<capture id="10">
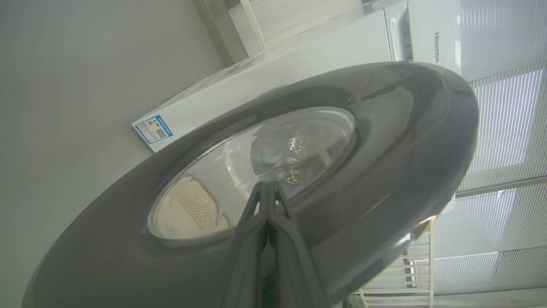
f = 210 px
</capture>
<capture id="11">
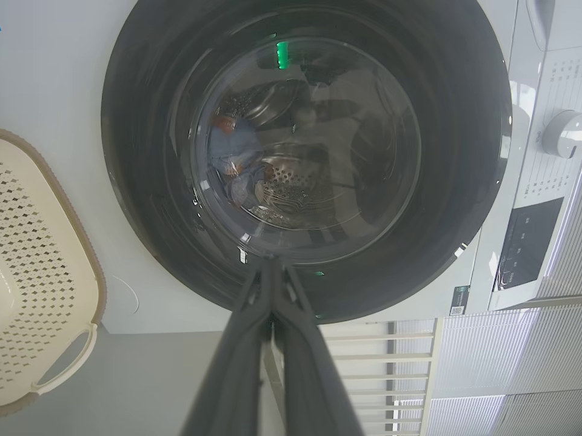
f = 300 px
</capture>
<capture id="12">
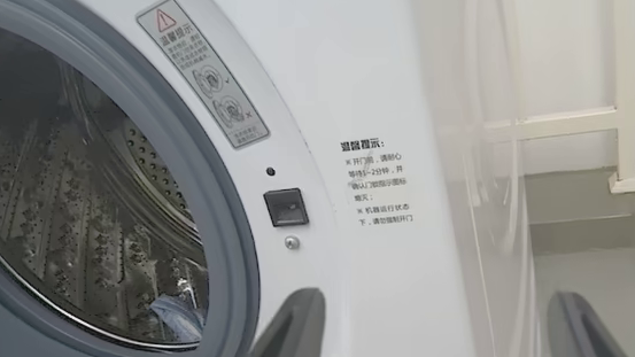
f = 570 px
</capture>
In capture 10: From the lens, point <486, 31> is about 0.94m away.
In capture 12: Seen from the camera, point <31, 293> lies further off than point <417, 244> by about 0.27m.
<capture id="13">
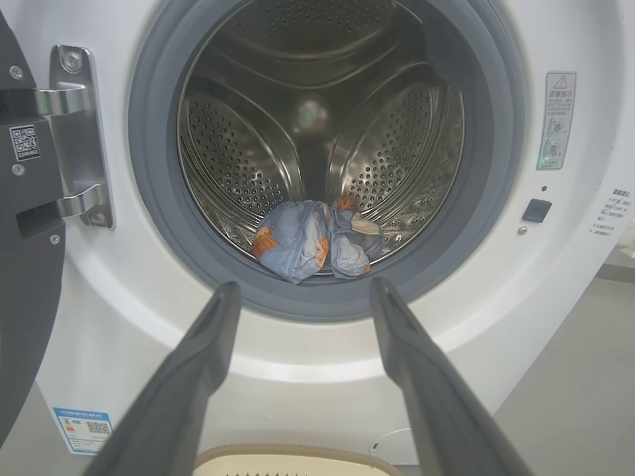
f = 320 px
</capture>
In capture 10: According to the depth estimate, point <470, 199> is 1.50m from the camera.
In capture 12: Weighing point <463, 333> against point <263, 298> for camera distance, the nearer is point <463, 333>.
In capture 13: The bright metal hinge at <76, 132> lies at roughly 0.24m from the camera.
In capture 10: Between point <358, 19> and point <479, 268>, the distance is 2.59m.
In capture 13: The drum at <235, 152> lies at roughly 0.62m from the camera.
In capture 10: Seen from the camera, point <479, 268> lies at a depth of 1.84m.
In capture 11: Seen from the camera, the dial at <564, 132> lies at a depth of 0.35m.
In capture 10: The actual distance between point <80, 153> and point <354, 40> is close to 0.67m.
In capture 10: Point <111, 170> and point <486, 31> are 1.66m apart.
